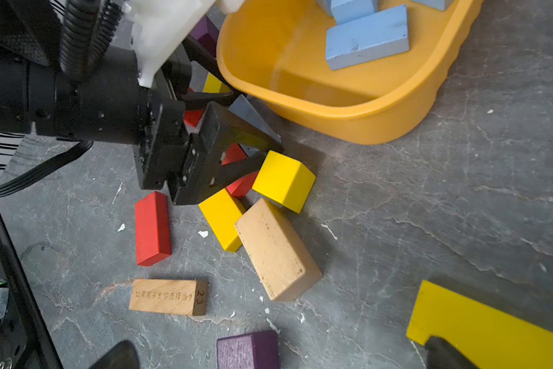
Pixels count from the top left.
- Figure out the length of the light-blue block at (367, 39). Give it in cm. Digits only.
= 6.0
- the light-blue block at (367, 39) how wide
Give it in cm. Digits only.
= 3.2
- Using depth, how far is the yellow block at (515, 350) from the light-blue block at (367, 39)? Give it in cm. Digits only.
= 19.7
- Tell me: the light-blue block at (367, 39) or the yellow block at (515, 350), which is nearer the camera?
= yellow block
